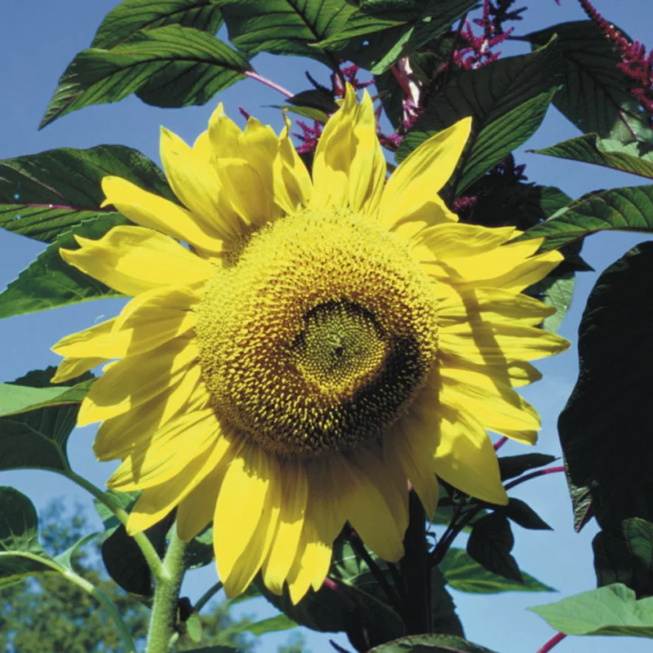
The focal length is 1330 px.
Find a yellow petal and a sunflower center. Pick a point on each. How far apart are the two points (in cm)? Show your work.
Yellow petal: pixel (138, 260), depth ≈ 64.5 cm
Sunflower center: pixel (316, 335), depth ≈ 66.5 cm
Offset in the image plane ≈ 9.3 cm
Depth offset = 66.5 - 64.5 = 2.0 cm
Distance = sqrt(offset in the image plane^2 + depth offset^2) = sqrt(9.3^2 + 2.0^2) = 9.5 cm
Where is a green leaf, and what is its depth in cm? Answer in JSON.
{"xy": [149, 71], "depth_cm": 82.5}
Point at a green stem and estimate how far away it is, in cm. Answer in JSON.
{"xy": [122, 520], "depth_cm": 78.3}
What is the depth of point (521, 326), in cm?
65.3
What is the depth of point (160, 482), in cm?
65.5
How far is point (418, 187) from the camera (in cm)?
65.5
